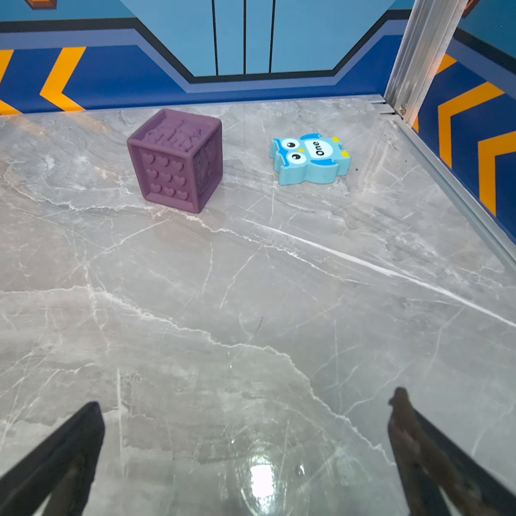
For a straight-on approach to the purple cube @ (176, 153), shift the end effector 5.4 cm left and 5.4 cm up.
The forward offset of the purple cube @ (176, 153) from the gripper's fingertips along the approach axis is 15.7 cm.
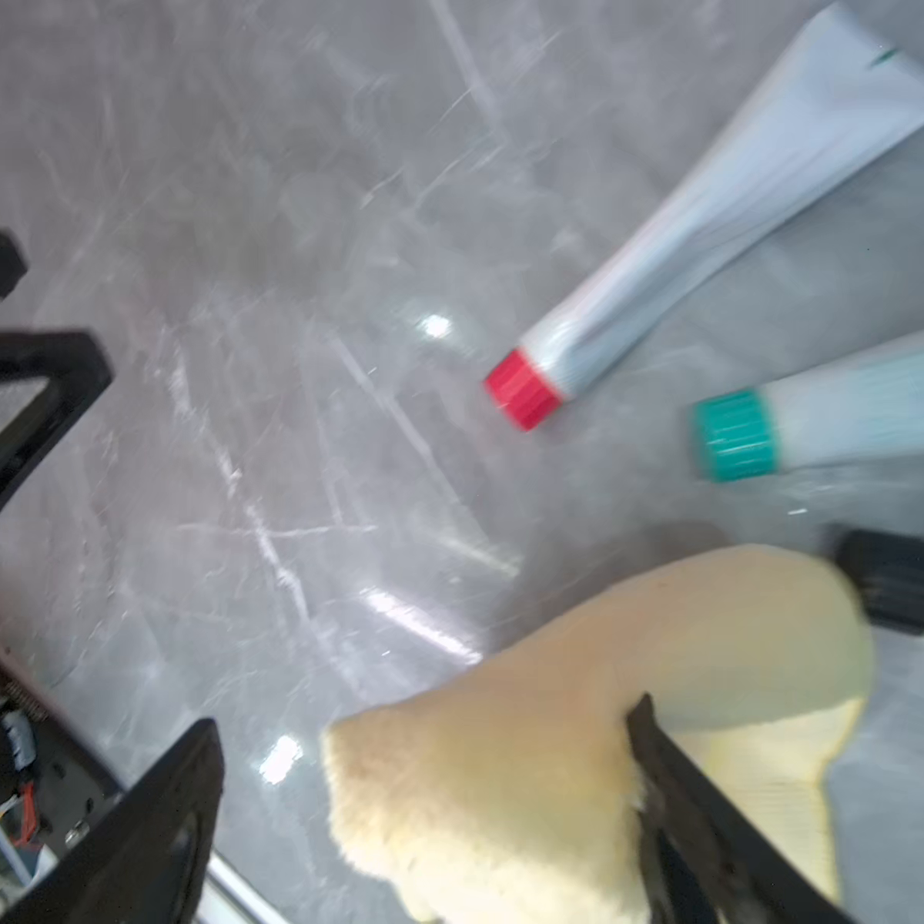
For a straight-on approach to the tube @ (842, 98), shift the end effector 14.1 cm right and 11.0 cm up.
The forward offset of the tube @ (842, 98) from the gripper's fingertips along the approach axis is 14.7 cm.
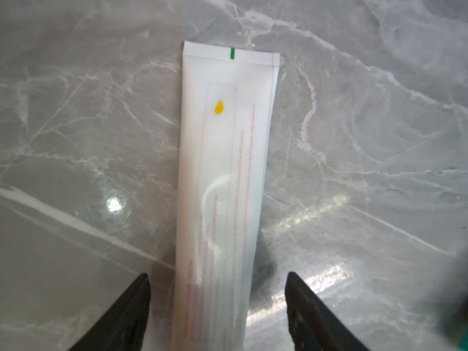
For a straight-on approach to the white plastic toothpaste tube @ (230, 78), shift the end effector 0.5 cm right and 8.3 cm up.
The forward offset of the white plastic toothpaste tube @ (230, 78) from the gripper's fingertips along the approach axis is 4.8 cm.
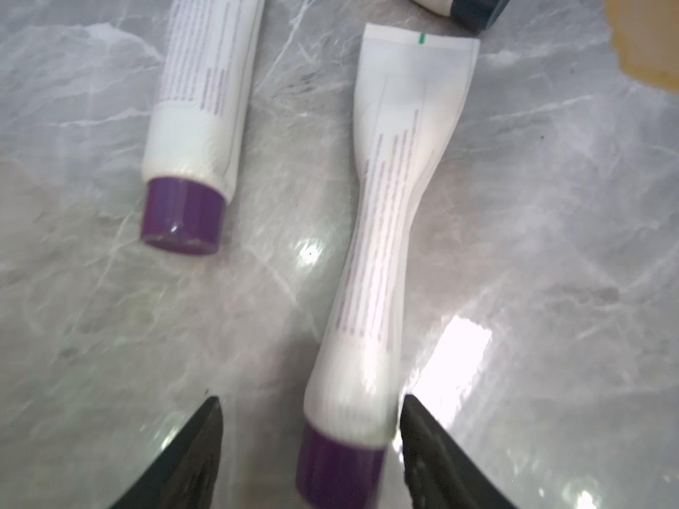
For a straight-on approach to the white toothpaste tube @ (198, 113), shift the end effector 4.4 cm left and 8.3 cm up.
The forward offset of the white toothpaste tube @ (198, 113) from the gripper's fingertips along the approach axis is 5.4 cm.
